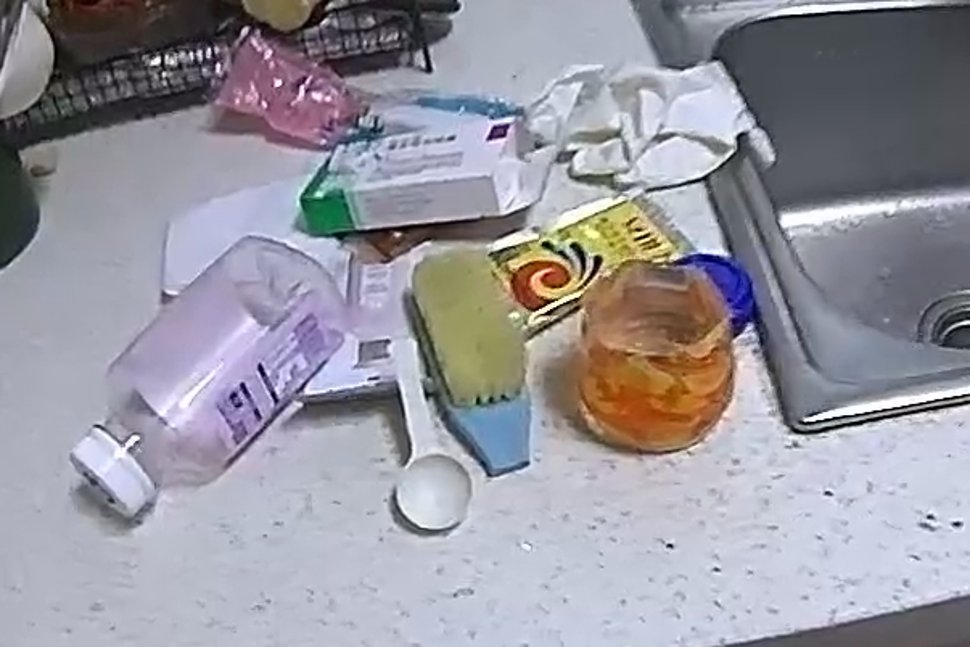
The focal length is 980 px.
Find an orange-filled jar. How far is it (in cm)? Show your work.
Position in the image: (655, 370)
Opposite edges: (652, 261), (652, 453)
Size in pixels = 453 - 261 = 192 px
Real size ≈ 7.3 cm
Depth = focal length * real size / size in pixels = 980 * 7.3 / 192 = 37.3 cm
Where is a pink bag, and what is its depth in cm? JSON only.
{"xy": [279, 89], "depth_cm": 53.1}
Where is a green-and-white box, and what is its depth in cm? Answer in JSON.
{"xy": [412, 187], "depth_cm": 44.9}
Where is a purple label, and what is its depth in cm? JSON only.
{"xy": [275, 377], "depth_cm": 38.3}
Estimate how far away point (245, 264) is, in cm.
39.4
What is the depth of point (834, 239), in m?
0.72
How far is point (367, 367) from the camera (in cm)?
41.5
